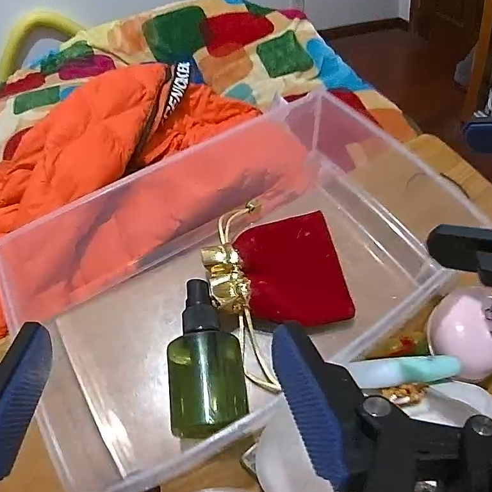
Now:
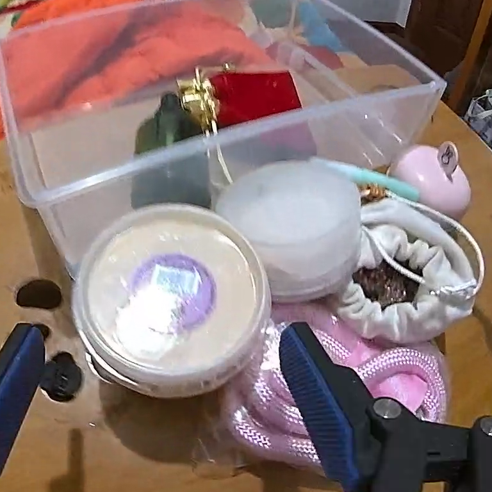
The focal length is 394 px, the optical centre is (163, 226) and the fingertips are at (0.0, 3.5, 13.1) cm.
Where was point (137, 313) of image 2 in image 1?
out of view
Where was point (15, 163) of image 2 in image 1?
[51, 446]
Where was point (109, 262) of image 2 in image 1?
out of view
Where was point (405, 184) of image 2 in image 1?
[446, 359]
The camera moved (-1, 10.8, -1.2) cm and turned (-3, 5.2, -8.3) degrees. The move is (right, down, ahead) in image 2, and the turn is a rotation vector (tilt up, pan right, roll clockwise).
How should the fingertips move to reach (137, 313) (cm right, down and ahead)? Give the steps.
In image 1: out of view, so can't triangulate
Estimated depth ≈ 12.6 cm
Right of the camera = (x - centre x) × depth / focal length = (137 - 163) × 12.6 / 394 = -0.8 cm
Down from the camera = (y - centre y) × depth / focal length = (313 - 226) × 12.6 / 394 = 2.8 cm
Offset = (right, down, depth) - fingertips = (-0.8, 2.8, 12.6) - (0.0, 3.5, 13.1) = (-0.8, -0.7, -0.5) cm
If I closed now, would that point be between the fingertips? yes
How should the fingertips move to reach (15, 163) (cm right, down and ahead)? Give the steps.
In image 1: (51, 446)
Lens distortion: too large to triangulate
Estimated depth ≈ 15.0 cm
Right of the camera ≈ -6.0 cm
Down from the camera ≈ -2.6 cm
Offset = (right, down, depth) - fingertips = (-6.0, -2.6, 15.0) - (0.0, 3.5, 13.1) = (-6.0, -6.1, 1.9) cm
If I closed now, would that point be between the fingertips? no
